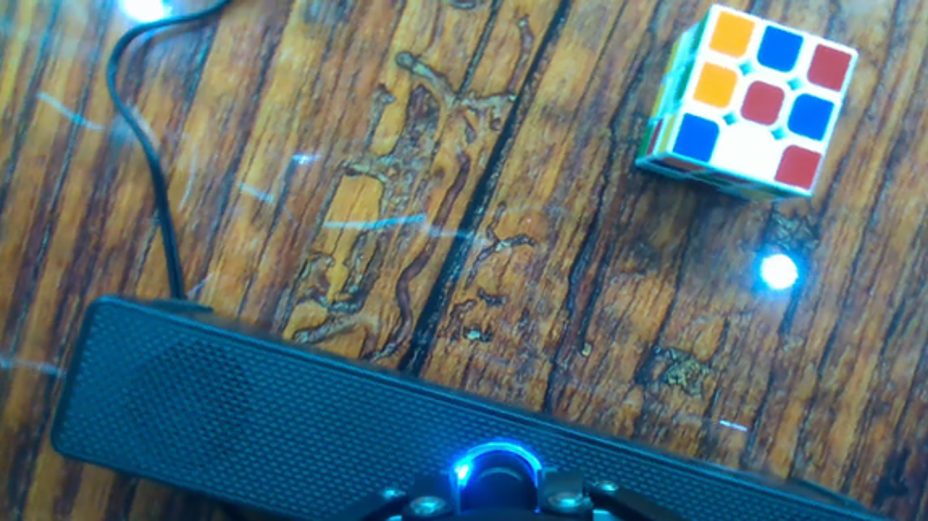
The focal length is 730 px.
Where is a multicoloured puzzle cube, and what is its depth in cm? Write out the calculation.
Pixel: (751, 97)
Edges: (663, 81), (831, 134)
Span in the image = √((831 - 663)² + (134 - 81)²) = 176 px
Real span ≈ 6.7 cm
Distance from the camera = focal length × real span / span in the image = 730 × 6.7 / 176 = 27.8 cm
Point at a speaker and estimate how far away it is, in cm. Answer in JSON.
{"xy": [267, 425], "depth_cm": 25.9}
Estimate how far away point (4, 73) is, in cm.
30.4
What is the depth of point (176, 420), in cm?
25.8
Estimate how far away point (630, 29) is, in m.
0.313
